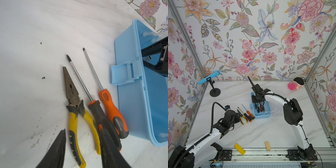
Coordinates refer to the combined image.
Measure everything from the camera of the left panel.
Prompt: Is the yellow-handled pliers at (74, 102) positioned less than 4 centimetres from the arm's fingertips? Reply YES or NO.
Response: NO.

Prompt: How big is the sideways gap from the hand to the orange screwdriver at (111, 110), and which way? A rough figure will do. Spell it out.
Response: Six centimetres to the right.

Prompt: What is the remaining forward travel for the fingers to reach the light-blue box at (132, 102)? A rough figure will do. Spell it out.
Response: Ten centimetres.

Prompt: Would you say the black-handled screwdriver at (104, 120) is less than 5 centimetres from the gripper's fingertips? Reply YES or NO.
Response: NO.

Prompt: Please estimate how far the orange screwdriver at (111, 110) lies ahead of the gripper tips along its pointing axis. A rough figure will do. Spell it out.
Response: Nine centimetres.

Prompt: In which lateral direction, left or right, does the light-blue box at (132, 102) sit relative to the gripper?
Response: Right.

